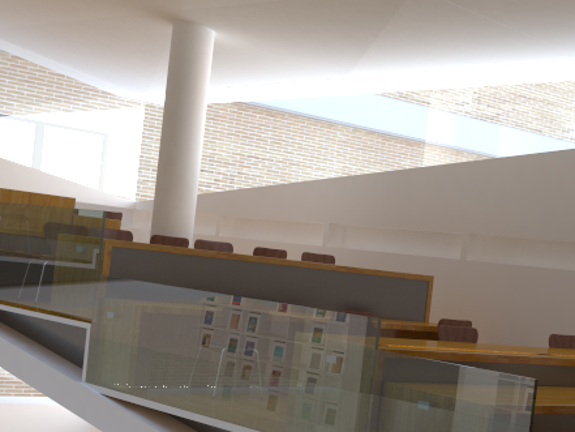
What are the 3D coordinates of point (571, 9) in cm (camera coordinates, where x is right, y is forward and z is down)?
(216, 875, -156)

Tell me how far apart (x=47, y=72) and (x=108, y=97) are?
918 mm

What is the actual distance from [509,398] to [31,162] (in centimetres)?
1135

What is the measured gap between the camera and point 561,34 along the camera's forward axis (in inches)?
373

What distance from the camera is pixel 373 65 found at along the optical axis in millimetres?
11948

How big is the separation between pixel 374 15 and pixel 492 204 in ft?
6.91

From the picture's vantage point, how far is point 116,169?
1646 cm

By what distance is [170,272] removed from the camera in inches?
341

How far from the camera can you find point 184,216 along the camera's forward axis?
11939mm

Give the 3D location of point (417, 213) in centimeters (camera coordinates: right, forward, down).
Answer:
(131, 1159, -3)

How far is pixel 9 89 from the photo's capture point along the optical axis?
15.6m

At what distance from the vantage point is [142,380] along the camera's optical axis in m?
7.76

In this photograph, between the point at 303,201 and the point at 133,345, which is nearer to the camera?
the point at 133,345

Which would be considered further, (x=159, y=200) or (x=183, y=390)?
(x=159, y=200)

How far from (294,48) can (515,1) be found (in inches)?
142

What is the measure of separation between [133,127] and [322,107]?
13.7ft

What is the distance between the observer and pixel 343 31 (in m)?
10.9

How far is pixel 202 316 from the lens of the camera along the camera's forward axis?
7333 mm

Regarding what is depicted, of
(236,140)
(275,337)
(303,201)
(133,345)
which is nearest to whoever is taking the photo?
(275,337)

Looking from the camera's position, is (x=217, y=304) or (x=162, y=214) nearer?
(x=217, y=304)

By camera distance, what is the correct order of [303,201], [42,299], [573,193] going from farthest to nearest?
[303,201] → [573,193] → [42,299]

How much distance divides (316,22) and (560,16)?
8.51 feet

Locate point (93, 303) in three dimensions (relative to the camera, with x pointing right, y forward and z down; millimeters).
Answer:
(-1363, 8319, 623)
